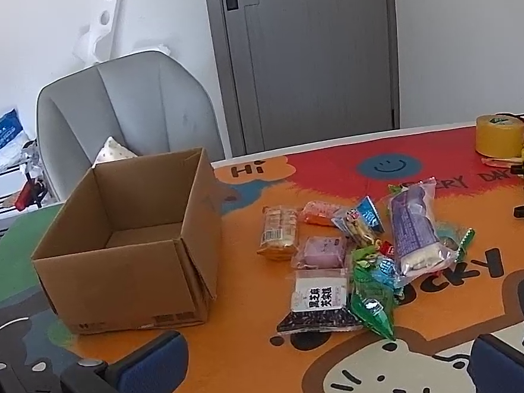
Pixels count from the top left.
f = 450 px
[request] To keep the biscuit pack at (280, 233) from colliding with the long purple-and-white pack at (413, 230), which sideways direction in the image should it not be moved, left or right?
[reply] right
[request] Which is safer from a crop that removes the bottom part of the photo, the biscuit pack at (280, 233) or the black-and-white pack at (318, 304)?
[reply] the biscuit pack
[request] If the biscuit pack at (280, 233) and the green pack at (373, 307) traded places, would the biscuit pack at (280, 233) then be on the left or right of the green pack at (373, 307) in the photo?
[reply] right
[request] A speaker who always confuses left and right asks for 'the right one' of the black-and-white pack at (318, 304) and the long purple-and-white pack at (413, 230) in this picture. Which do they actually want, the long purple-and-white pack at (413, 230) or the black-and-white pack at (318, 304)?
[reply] the black-and-white pack
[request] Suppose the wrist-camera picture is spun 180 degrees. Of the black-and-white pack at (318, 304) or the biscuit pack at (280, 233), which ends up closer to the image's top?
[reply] the black-and-white pack
